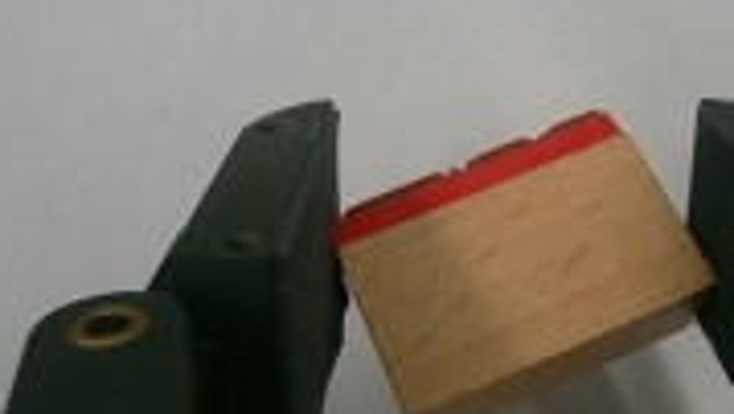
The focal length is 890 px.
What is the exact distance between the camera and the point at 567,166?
0.091 m

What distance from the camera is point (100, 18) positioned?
168mm

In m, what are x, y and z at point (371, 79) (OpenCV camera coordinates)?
(0.001, -0.022, 0.152)

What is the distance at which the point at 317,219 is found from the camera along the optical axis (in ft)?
0.291

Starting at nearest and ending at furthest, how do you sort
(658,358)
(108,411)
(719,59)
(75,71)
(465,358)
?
1. (108,411)
2. (465,358)
3. (658,358)
4. (719,59)
5. (75,71)

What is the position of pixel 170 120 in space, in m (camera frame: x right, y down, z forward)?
(-0.033, -0.015, 0.155)

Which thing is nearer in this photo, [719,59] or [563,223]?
[563,223]

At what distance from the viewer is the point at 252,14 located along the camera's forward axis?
6.43 inches

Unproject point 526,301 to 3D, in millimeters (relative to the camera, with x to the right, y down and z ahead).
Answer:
(16, 9, 87)

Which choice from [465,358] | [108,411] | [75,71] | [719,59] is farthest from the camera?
[75,71]

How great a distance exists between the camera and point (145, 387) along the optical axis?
6.4 centimetres

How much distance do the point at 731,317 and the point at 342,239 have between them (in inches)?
1.59

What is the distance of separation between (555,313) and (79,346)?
0.043 m

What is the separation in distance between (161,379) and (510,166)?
0.043m

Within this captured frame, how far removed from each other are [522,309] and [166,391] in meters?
0.037

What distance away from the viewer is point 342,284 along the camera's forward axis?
10.2 cm

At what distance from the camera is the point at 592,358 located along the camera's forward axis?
0.090 metres

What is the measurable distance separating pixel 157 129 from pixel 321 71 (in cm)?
2.9

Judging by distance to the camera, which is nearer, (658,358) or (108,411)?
(108,411)

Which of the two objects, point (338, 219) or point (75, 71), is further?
point (75, 71)

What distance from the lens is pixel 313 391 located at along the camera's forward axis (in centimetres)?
8.5

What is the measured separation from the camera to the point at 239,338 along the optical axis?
2.96 inches
